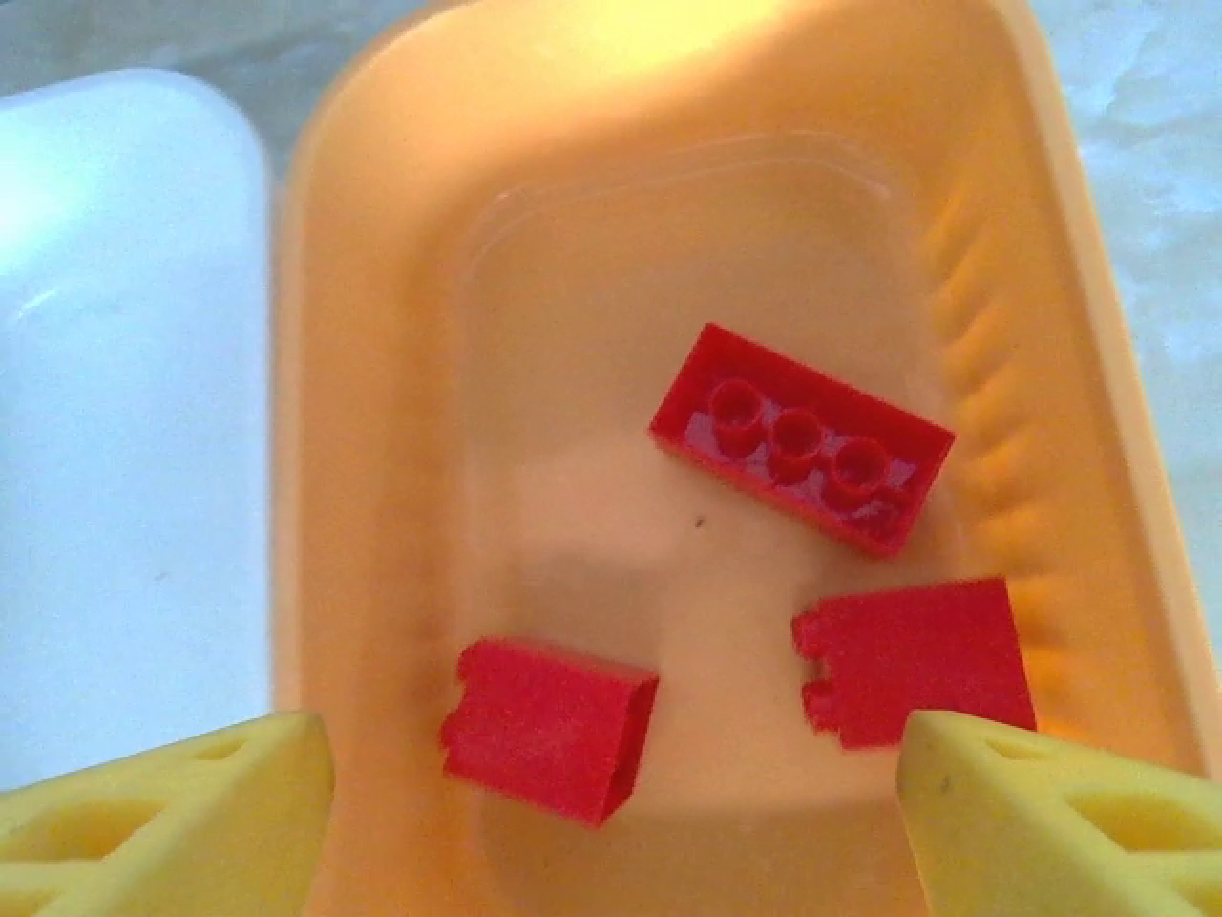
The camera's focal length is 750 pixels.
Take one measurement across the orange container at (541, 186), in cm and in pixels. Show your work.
Real size ≈ 16.4 cm
Edge pixels: (277, 458), (1158, 458)
Size in pixels = 1158 − 277 = 881 px
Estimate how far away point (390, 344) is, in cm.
19.8
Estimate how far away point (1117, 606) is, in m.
0.131
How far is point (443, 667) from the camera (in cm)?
19.8
